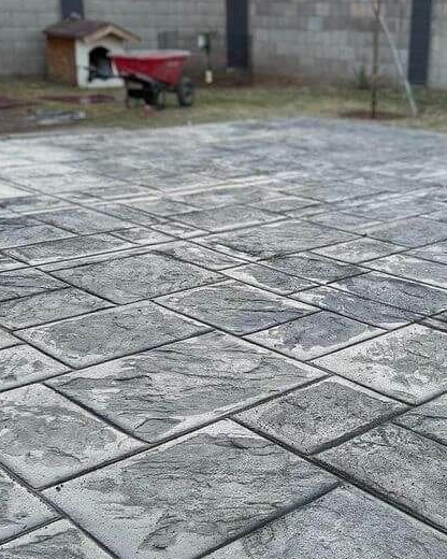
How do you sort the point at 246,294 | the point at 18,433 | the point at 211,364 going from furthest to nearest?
the point at 246,294
the point at 211,364
the point at 18,433

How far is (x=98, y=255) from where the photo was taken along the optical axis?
4946 mm

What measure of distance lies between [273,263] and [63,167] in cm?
365

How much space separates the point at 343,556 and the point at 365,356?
139 centimetres

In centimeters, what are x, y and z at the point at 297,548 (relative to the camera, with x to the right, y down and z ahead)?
(20, 73, 216)

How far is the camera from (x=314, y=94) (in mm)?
14365

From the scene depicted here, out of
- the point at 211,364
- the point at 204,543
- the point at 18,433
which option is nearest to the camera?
the point at 204,543

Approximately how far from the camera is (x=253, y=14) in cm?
1697

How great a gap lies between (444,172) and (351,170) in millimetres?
841

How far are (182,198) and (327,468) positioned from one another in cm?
409

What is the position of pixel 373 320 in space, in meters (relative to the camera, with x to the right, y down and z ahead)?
(0.71, 0.19, 3.81)

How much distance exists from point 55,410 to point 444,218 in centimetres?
361

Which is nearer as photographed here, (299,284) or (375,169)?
(299,284)

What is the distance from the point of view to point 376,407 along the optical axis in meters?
2.95

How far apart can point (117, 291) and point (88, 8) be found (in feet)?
42.4

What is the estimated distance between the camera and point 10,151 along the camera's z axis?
860 centimetres

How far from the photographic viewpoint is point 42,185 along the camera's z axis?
6.97m

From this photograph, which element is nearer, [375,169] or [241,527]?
[241,527]

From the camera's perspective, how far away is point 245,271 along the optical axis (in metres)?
4.58

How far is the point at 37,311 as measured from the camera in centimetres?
403

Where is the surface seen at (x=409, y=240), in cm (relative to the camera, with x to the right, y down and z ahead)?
(119, -25, 519)

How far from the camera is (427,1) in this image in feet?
44.8

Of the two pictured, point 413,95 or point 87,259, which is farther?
point 413,95
